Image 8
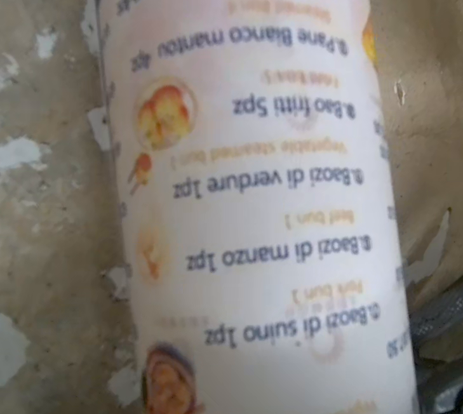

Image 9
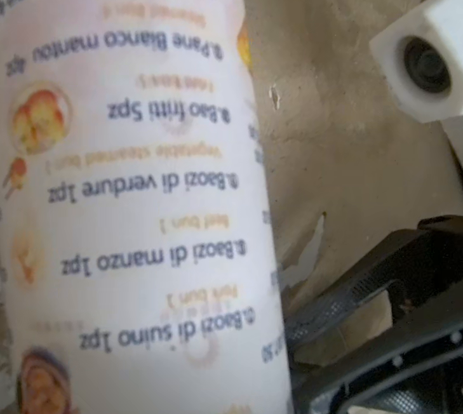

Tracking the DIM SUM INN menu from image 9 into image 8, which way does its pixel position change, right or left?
Right.

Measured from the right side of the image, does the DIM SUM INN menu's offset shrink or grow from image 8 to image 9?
Grow.

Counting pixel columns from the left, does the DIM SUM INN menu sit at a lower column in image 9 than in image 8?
Yes.

